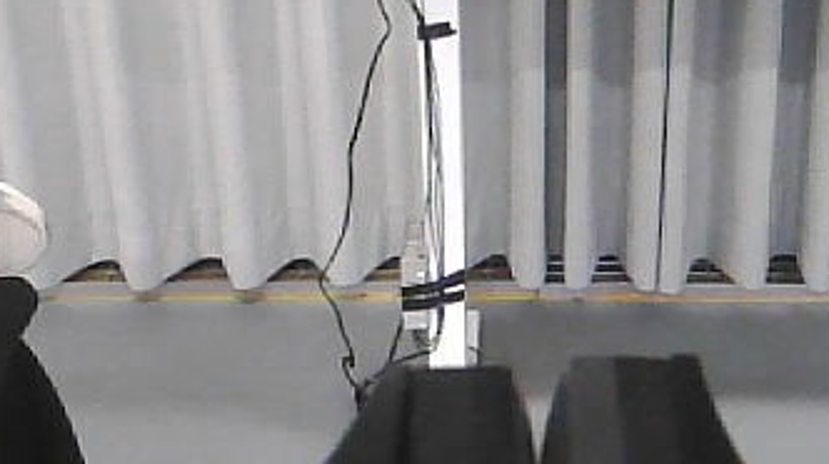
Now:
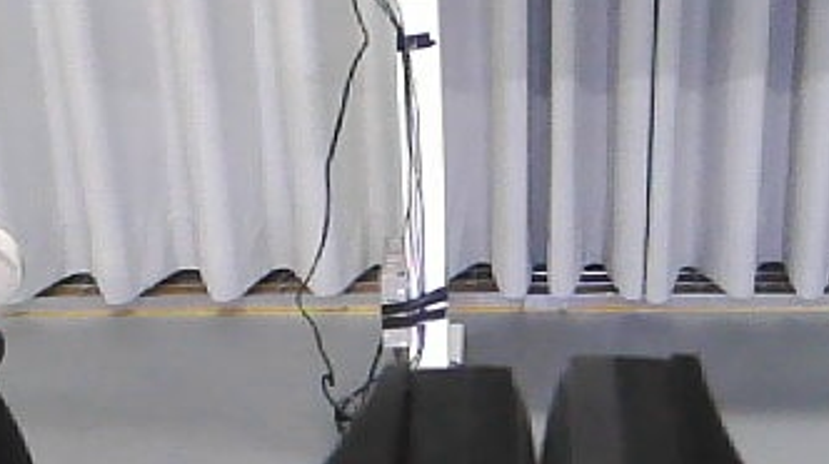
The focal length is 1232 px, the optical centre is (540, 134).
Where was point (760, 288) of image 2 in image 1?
[771, 279]
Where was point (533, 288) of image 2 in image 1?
[548, 277]
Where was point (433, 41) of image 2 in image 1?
[453, 30]
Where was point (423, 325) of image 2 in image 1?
[442, 308]
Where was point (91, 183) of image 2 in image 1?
[117, 170]
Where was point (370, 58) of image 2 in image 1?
[392, 47]
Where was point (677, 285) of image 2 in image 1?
[690, 275]
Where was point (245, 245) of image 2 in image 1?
[267, 235]
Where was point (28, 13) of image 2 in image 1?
[58, 4]
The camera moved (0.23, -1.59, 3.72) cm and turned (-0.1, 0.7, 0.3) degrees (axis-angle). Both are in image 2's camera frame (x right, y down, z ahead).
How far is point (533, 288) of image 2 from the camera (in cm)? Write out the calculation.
In image 1: (548, 277)
Lens distortion: small
Without the rotation = (548, 277) rotated by (0.1, -0.7, -0.3) degrees = (534, 275)
Parallax in y = 275 - 288 = -13 px
Pixels from centre = 275 - 134 = 141 px
Depth = (focal length × move down - pixels from centre × move ahead) / parallax = (1232 × (-1.59) - 141 × 3.72) / (-13) = (-1958.88 - 524.52) / (-13) = -2483.4 / (-13) = 191.0 cm
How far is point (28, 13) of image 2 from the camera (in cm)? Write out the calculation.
In image 1: (58, 4)
Lens distortion: small
Without the rotation = (58, 4) rotated by (0.1, -0.7, -0.3) degrees = (40, 4)
Parallax in x = 40 - 28 = 12 px
Pixels from centre = 40 - 540 = -500 px
Depth = (focal length × move right - pixels from centre × move ahead) / parallax = (1232 × 0.23 - (-500) × 3.72) / 12 = (283.36 - (-1860)) / 12 = 2143.36 / 12 = 178.6 cm
